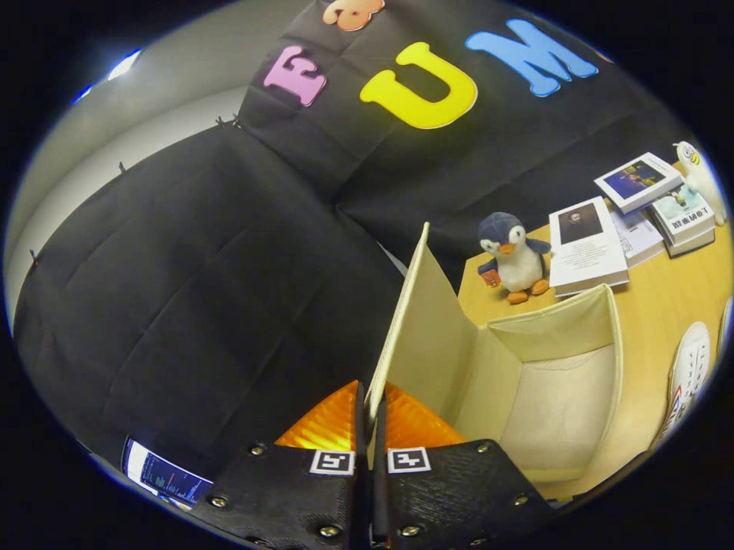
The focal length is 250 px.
The distance from the camera to the spot at [468, 111] is 21.2 in.
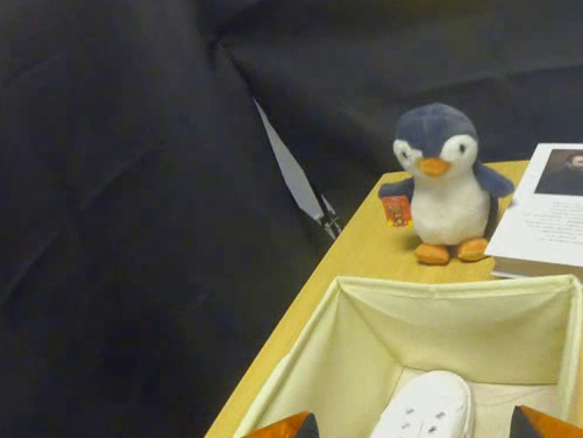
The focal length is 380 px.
The distance from the camera to the penguin plush at pixel [441, 186] is 17.8 in.
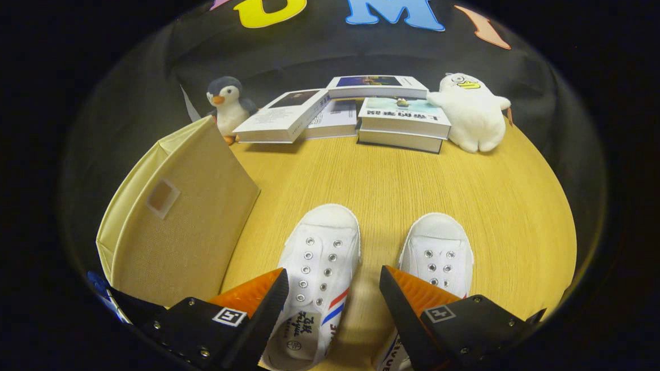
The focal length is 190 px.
The distance from the camera to the white duck toy at pixel [473, 116] is 9.8 in.
